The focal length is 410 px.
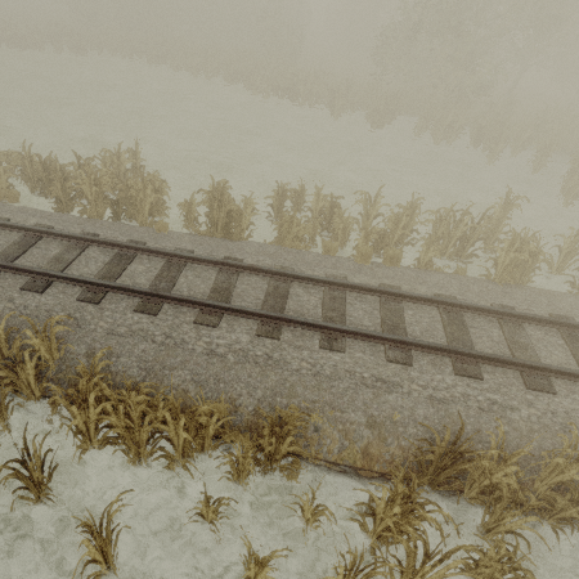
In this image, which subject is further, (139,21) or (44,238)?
(139,21)

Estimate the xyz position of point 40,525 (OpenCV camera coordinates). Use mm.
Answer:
(-3612, 3428, 5470)

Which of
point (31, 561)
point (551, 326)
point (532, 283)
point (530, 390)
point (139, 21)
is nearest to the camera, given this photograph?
point (31, 561)

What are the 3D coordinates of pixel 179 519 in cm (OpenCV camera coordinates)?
(-167, 346, 592)

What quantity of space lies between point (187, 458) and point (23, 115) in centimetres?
2207

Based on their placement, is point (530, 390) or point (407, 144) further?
point (407, 144)

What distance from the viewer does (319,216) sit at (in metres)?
13.3

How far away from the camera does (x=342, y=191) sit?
55.1 feet

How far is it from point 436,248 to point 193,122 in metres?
16.1

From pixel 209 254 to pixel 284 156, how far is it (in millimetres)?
10897

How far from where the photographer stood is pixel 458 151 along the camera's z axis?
72.5 feet

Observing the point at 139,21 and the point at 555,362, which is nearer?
the point at 555,362

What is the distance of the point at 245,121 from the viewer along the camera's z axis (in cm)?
2314

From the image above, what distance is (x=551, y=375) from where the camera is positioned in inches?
317

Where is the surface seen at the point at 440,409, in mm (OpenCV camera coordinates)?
(2514, 2053, 7261)

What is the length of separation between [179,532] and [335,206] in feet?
31.1

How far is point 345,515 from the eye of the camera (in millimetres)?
6459

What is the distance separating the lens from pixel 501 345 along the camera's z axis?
866 centimetres

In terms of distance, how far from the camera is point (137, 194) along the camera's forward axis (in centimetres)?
1127

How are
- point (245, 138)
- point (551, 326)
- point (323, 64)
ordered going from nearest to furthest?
point (551, 326) < point (245, 138) < point (323, 64)

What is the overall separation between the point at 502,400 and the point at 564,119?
19587 millimetres

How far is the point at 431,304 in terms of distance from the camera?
9.32m

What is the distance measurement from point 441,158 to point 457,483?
17932mm
